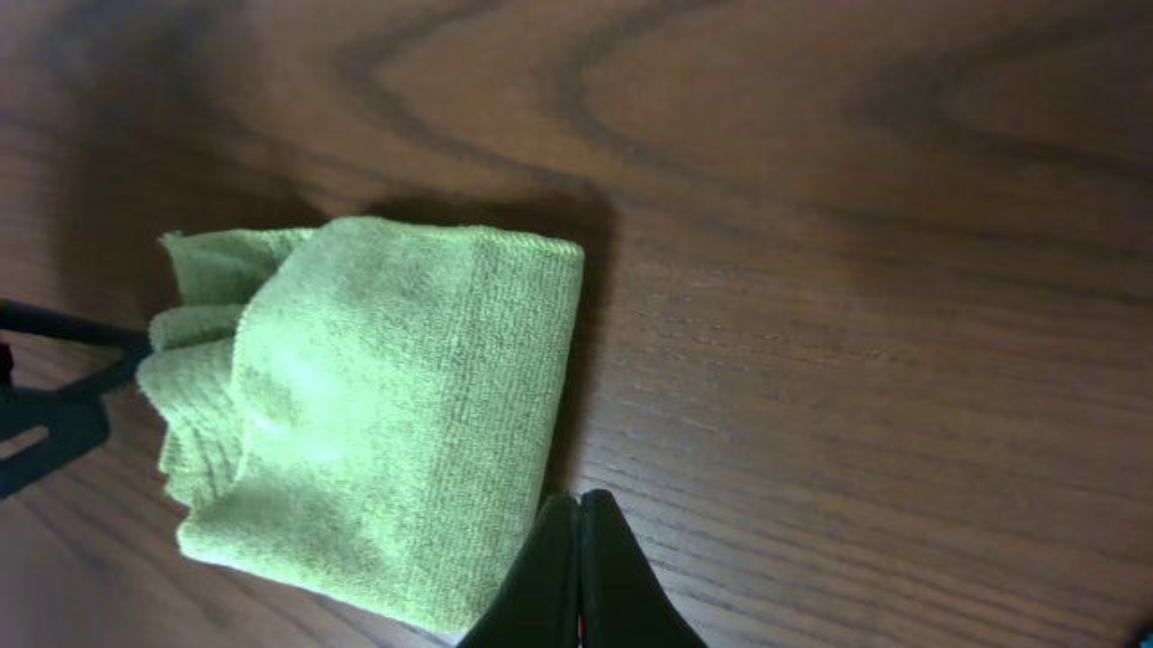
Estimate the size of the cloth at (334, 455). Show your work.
True span ≈ 12.7 cm
Edges: (309, 591), (380, 219)
Span in the image = √((380 - 309)² + (591 - 219)²) = 379 px
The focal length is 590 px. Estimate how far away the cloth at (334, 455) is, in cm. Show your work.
Depth = focal length · true span / span in the image = 590 · 12.7 / 379 = 19.8 cm
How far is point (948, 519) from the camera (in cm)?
16.6
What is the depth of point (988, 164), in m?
0.162
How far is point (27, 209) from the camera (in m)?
0.308
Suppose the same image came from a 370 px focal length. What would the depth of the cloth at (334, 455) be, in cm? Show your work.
Depth = focal length · true span / span in the image = 370 · 12.7 / 379 = 12.4 cm
